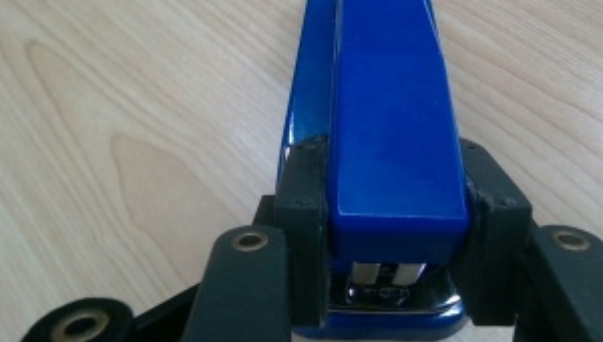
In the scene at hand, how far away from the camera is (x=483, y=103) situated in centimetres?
15.3

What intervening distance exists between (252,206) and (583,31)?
152mm

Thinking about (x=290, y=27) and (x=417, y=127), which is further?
(x=290, y=27)

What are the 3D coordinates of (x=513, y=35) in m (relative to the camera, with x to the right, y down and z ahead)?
(0.087, -0.056, 0.168)

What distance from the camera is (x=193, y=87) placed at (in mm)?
161

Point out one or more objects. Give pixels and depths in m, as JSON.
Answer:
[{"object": "blue stapler", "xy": [380, 99], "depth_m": 0.090}]

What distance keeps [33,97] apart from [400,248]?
145 millimetres

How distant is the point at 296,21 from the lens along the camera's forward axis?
17.5cm

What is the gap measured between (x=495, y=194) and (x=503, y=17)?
13.2cm

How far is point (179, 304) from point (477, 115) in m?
0.121

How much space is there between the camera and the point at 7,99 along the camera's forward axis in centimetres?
16.2

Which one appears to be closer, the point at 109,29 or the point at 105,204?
the point at 105,204

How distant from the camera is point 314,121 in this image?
0.119m

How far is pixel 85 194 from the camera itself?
0.469 ft

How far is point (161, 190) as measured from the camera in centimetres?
14.2

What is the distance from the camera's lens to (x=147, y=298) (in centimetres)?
12.7

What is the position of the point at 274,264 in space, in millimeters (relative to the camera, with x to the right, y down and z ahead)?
(-4, 14, 66)

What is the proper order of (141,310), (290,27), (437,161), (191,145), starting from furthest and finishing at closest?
(290,27)
(191,145)
(141,310)
(437,161)
